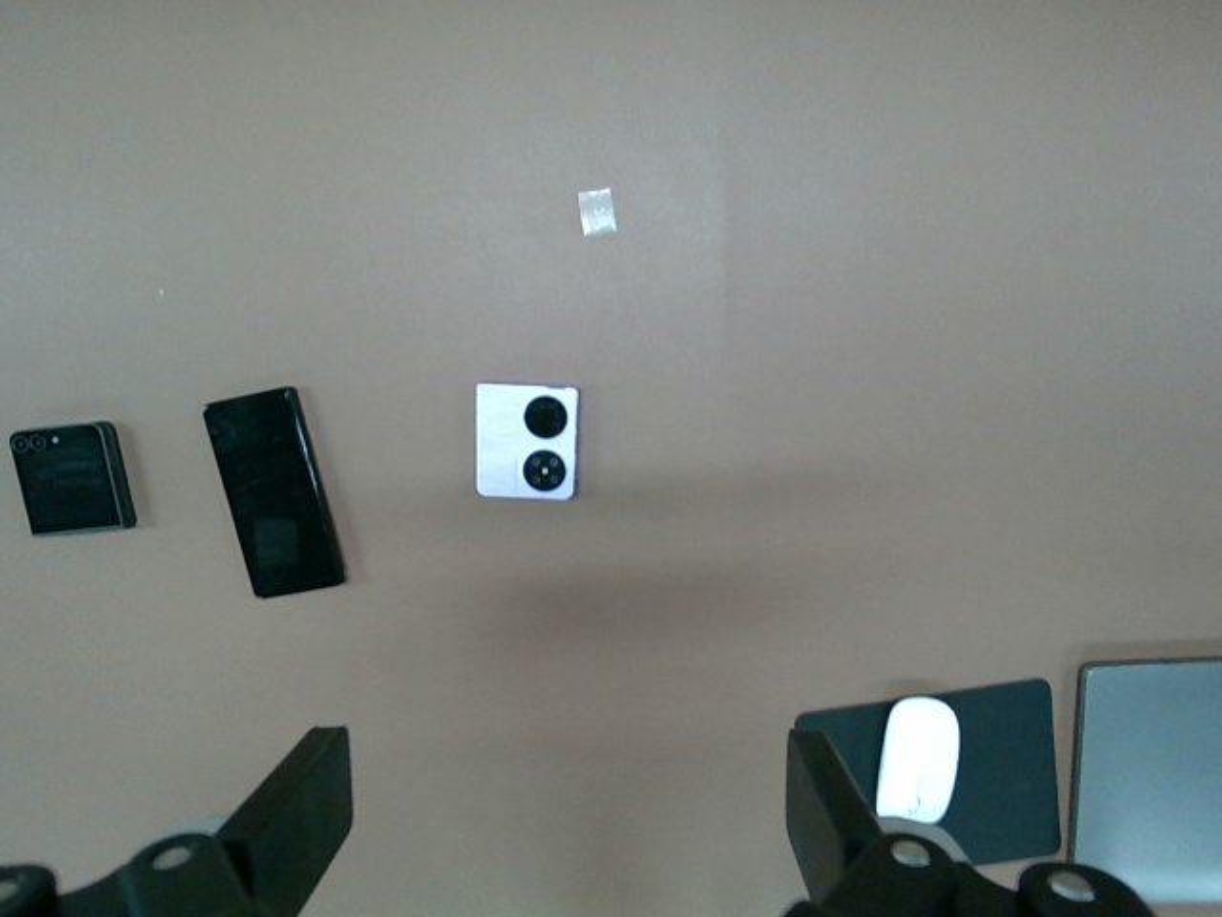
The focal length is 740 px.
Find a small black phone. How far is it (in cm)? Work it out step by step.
Location: (256, 430)
Edge pixels: (248, 396), (302, 592)
Apparent span = √((302 - 248)² + (592 - 396)²) = 203 px
True span ≈ 15.3 cm
Distance from the camera = focal length · true span / apparent span = 740 · 15.3 / 203 = 55.8 cm
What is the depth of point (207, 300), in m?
0.544
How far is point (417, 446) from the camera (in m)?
0.560
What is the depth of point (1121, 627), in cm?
57.6
